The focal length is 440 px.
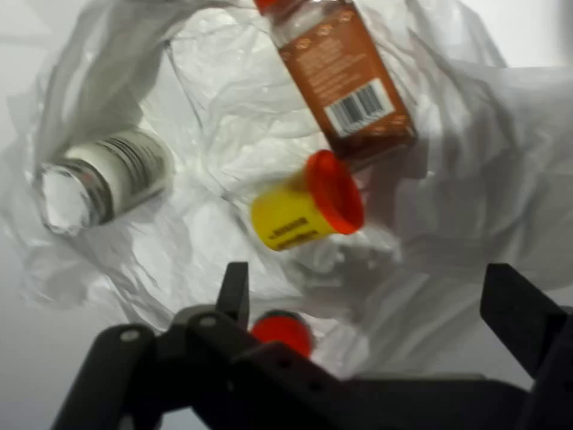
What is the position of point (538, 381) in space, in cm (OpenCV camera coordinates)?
(5.0, 3.3, 8.7)

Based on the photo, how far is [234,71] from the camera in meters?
0.262

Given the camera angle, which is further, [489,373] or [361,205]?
[489,373]

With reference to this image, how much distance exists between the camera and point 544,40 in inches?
8.96

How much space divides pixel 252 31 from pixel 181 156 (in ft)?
0.293

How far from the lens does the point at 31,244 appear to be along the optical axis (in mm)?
241

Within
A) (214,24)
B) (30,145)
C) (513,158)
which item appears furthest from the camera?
(214,24)

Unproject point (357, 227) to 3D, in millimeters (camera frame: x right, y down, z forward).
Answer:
(40, 7, 248)

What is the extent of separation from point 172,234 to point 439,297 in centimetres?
18.5

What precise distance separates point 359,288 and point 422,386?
0.662 ft

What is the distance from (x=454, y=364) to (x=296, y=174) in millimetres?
183

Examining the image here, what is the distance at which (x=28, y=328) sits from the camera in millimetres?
402

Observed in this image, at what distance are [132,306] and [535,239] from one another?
0.256m

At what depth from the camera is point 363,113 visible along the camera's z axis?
21.7cm

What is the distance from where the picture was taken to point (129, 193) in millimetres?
251

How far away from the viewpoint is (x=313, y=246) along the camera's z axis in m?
0.294

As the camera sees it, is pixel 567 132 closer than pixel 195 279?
Yes

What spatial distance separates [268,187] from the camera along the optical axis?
0.282 meters

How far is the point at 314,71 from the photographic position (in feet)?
0.701

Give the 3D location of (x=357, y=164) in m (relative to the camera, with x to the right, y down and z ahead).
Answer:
(0.037, -0.026, 0.230)

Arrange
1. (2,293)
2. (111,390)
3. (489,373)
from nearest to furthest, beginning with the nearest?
(111,390) < (489,373) < (2,293)

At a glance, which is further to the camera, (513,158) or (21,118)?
(21,118)

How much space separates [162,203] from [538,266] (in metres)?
0.228
